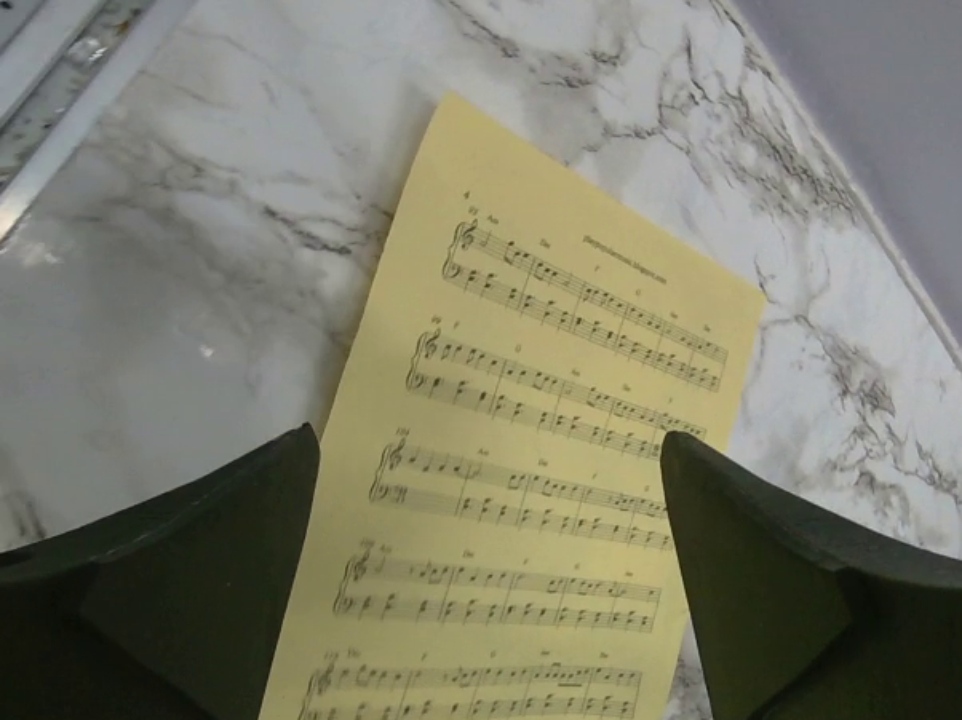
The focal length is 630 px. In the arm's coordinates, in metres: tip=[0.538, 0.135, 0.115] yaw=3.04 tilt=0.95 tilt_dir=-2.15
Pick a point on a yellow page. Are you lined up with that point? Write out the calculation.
Yellow page: at (488, 581)
Where the gripper would land if lowered straight down: (364, 404)
Offset right in the image ≈ 0.052 m
Offset up in the image ≈ -0.078 m
Image right, in the arm's axes = (cos(yaw), sin(yaw)) = (cos(3.04), sin(3.04)) = (-0.995, 0.101)
Image up, in the arm's axes = (-sin(yaw), cos(yaw)) = (-0.101, -0.995)
Move = offset right × image right + offset up × image up = 0.052 × (-0.995, 0.101) + (-0.078) × (-0.101, -0.995) = (-0.044, 0.083) m
Target = tip + move = (0.538, 0.135) + (-0.044, 0.083) = (0.494, 0.218) m
Distance to move = √((-0.044)² + 0.083²) = 0.094 m
Lined up (within 0.02 m)? 0.094 ≥ 0.02, so no
